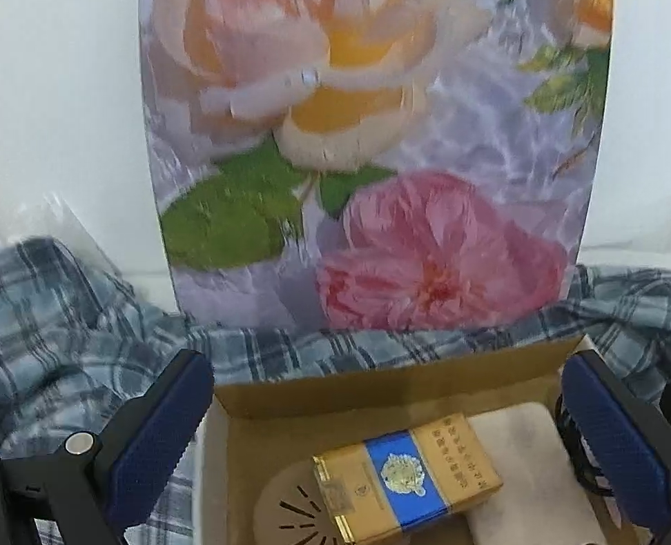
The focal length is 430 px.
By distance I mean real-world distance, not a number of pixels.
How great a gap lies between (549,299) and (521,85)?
0.518 ft

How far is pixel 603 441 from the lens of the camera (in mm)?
78

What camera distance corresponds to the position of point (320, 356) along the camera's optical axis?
0.907ft

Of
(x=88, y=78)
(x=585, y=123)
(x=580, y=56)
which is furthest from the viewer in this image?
(x=88, y=78)

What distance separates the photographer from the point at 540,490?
0.632 feet

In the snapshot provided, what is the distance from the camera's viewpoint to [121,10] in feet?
0.69

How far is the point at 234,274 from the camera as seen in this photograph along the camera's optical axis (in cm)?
28.5

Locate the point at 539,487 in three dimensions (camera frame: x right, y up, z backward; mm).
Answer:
(108, -124, -195)

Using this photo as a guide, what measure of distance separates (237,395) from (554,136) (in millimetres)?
244

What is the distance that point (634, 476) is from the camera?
6.3 cm

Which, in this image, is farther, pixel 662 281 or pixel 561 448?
pixel 662 281

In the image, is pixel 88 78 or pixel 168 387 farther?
pixel 88 78

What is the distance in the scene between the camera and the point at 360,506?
6.99 inches

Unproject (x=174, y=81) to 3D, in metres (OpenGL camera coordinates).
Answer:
(-0.100, 0.110, -0.222)

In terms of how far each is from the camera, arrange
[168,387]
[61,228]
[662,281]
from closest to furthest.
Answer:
[168,387], [662,281], [61,228]

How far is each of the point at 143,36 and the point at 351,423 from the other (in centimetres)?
26.5

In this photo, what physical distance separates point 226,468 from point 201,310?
122mm

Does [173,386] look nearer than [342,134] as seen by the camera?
Yes

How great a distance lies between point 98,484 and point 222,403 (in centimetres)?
17.7

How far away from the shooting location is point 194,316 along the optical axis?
1.000ft

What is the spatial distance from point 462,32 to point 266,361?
23.4 cm

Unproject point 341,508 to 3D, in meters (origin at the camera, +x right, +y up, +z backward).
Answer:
(0.000, -0.111, -0.177)

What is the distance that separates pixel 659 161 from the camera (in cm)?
29.9
